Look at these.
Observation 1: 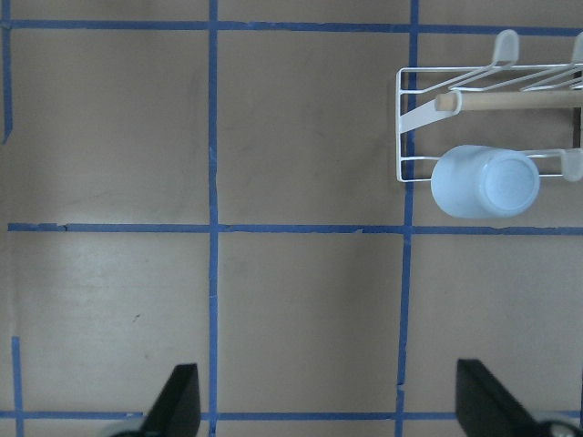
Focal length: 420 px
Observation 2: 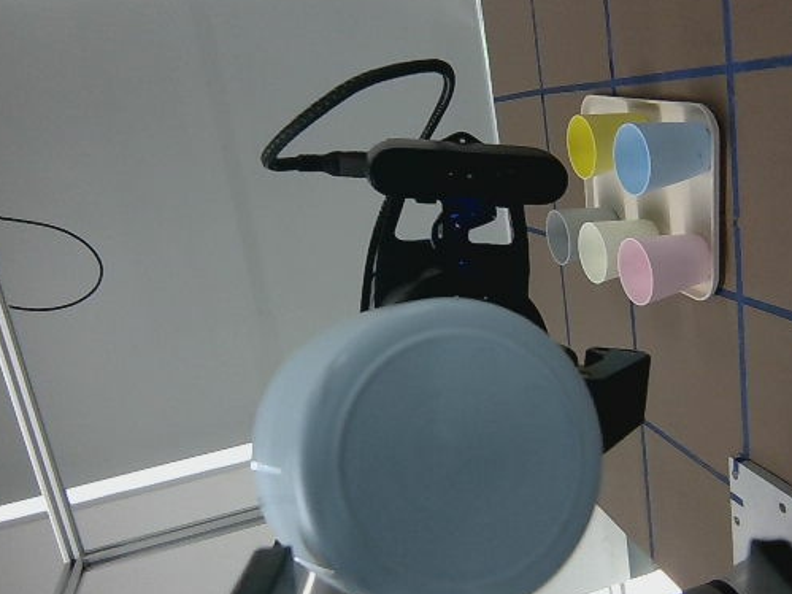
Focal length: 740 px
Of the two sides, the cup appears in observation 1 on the right.
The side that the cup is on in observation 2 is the right.
